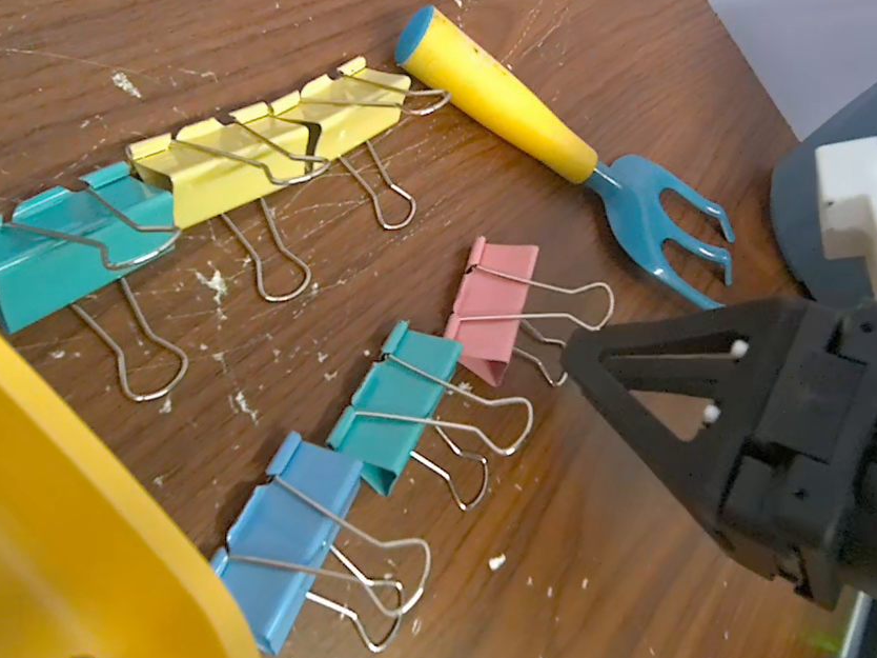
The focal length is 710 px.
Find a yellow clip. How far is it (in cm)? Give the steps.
Position in the image: (222, 163)
Endpoints: (158, 186), (306, 126)
Apparent size = √((306 − 158)² + (186 − 126)²) = 160 px
True size ≈ 5.3 cm
Depth = focal length × true size ÷ apparent size = 710 × 5.3 ÷ 160 = 23.5 cm
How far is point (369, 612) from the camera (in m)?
0.216
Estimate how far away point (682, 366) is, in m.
0.239
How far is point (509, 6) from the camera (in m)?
0.354
